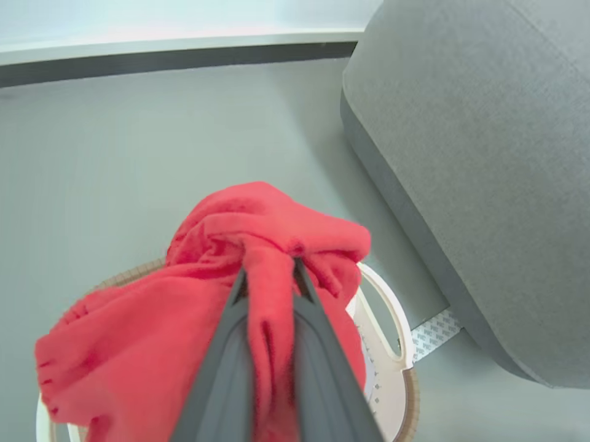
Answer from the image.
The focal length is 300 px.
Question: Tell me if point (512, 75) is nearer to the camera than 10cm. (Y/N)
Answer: N

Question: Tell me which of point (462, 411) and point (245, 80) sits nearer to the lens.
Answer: point (462, 411)

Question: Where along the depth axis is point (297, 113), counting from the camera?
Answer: roughly 62.8cm

